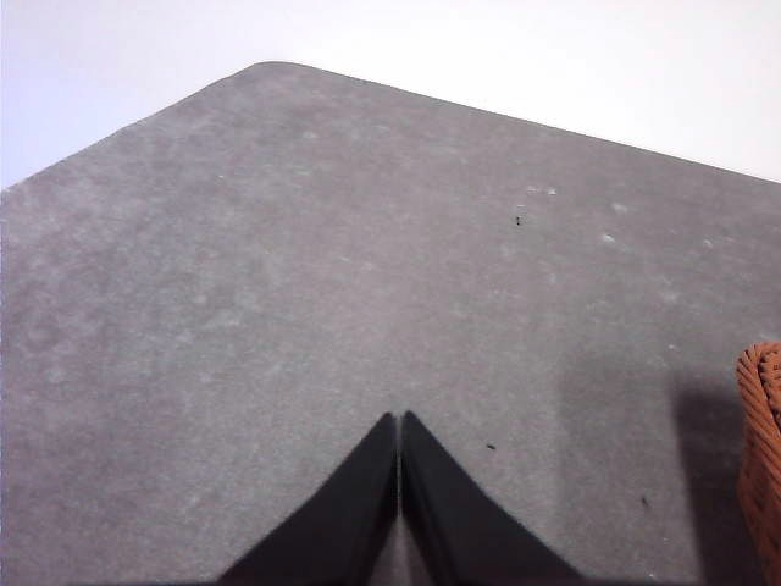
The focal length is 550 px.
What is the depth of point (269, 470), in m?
0.243
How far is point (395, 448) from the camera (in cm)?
10.8
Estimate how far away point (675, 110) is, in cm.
66.7
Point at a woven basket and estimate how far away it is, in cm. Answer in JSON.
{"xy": [760, 360], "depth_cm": 26.5}
